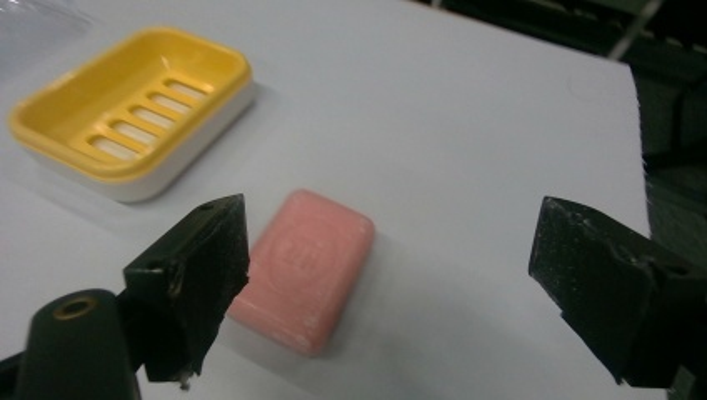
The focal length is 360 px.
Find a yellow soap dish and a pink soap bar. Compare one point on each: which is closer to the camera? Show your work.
Yellow soap dish: pixel (119, 124), depth ≈ 24.0 cm
Pink soap bar: pixel (312, 245), depth ≈ 17.9 cm
Compare the depths: 17.9 < 24.0
Closer: pink soap bar
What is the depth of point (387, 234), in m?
0.222
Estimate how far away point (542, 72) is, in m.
0.338
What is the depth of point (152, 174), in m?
0.200
